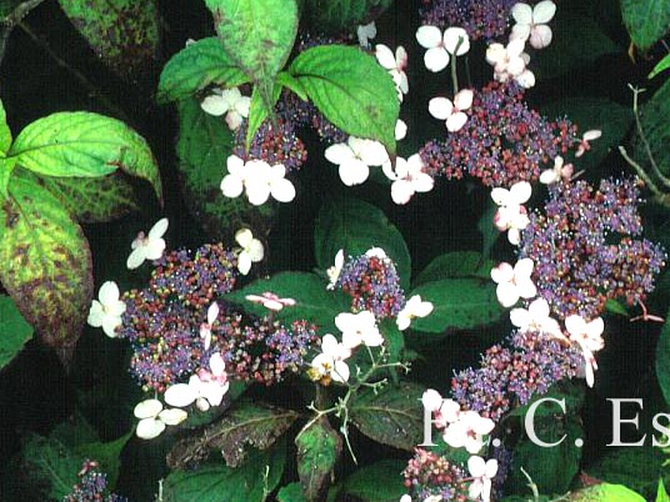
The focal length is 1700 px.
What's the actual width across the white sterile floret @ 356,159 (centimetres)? Around 2.6 cm.
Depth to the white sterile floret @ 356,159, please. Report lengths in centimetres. Around 77.2 cm.
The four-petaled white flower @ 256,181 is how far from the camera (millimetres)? Around 749 mm.
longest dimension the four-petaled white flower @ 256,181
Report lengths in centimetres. Around 3.1 cm.
